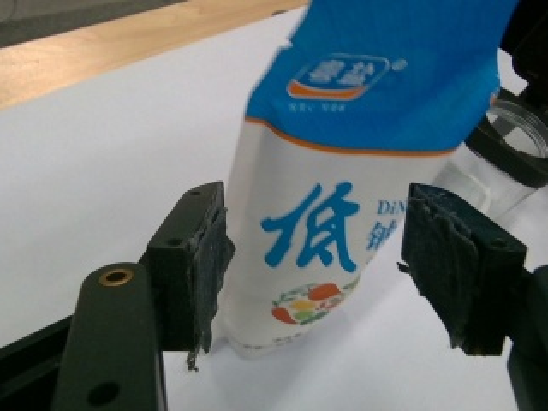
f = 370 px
From the viewpoint, the surface at (519, 33) is farther than the surface at (105, 276) by approximately 22.4 centimeters.
The surface at (165, 119) lies at roughly 29.3 centimeters from the camera.
Depth comparison of the surface at (136, 165) and the surface at (261, 69): the farther is the surface at (261, 69).
The camera's distance to the surface at (463, 291) comes out to 7.7 centimeters.
The surface at (542, 64) sits 27.5 centimeters from the camera.
distance from the surface at (136, 165) to the surface at (165, 119) is roughly 5.1 centimeters
